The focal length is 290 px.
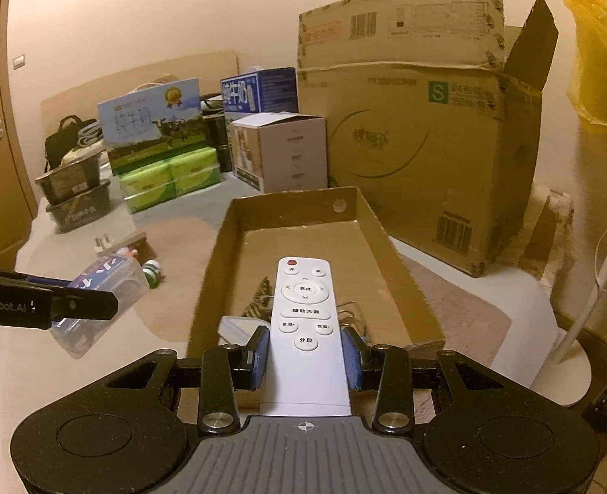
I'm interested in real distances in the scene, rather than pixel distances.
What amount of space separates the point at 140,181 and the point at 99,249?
0.22 meters

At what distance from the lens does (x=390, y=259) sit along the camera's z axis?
13.59 inches

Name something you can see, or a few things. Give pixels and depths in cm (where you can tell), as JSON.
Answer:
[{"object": "fan stand", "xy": [566, 344]}, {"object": "floss box", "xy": [128, 289], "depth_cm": 17.9}, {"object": "white remote", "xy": [306, 321], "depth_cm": 14.0}]

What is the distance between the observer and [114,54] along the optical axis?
4.068 ft

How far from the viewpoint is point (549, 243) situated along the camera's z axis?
1.344ft

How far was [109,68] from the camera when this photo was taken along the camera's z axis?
1.26 m

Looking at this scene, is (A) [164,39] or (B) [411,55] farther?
(A) [164,39]

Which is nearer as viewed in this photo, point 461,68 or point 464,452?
point 464,452

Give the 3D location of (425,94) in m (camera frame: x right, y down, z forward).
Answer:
(0.152, -0.194, 0.321)

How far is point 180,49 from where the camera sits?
1471 mm

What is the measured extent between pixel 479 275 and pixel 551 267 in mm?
151

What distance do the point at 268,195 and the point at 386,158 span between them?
19.4cm

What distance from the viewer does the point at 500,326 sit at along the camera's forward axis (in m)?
0.29

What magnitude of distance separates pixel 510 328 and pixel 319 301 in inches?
10.85

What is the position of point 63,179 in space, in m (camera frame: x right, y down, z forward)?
(-0.602, -0.178, 0.566)

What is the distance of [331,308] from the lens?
0.15 meters

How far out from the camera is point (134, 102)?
59.1 cm

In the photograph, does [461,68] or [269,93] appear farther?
[269,93]
